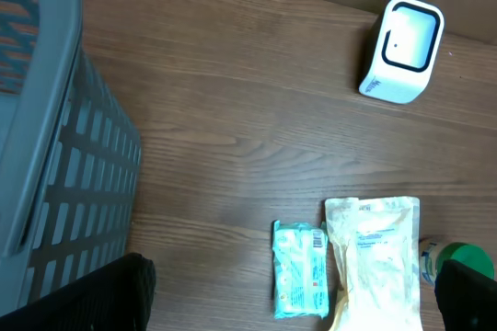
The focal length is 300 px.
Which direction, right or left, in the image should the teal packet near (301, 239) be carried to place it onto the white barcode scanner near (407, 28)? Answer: right
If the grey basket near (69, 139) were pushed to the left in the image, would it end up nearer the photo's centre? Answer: no
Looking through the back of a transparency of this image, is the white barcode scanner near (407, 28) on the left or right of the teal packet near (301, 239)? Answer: left
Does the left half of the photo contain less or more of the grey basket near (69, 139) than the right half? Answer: more
